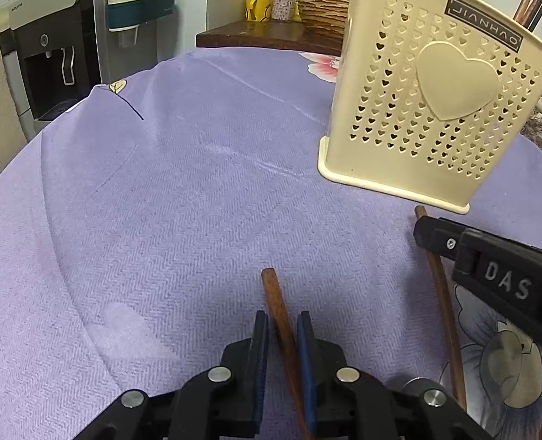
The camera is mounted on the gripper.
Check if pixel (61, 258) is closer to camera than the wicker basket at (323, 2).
Yep.
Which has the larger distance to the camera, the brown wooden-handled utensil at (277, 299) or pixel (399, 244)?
pixel (399, 244)
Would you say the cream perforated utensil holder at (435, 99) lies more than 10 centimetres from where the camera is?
Yep.
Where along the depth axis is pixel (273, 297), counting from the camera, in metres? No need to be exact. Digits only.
0.13
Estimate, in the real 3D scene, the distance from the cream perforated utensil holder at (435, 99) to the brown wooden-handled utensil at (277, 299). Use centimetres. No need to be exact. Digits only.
15
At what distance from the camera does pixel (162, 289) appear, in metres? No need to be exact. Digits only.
0.13
